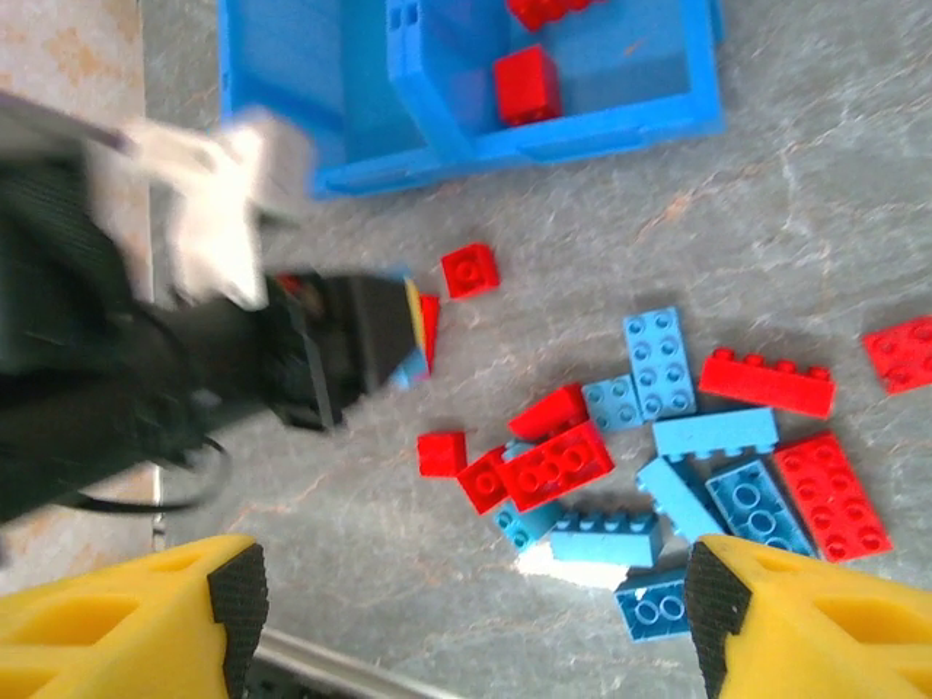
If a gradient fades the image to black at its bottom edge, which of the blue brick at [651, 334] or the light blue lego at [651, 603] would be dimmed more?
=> the light blue lego
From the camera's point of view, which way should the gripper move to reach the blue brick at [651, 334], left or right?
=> right
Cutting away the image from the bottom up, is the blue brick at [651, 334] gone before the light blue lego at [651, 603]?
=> no
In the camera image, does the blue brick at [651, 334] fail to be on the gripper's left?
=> yes
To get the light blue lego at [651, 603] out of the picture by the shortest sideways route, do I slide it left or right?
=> right
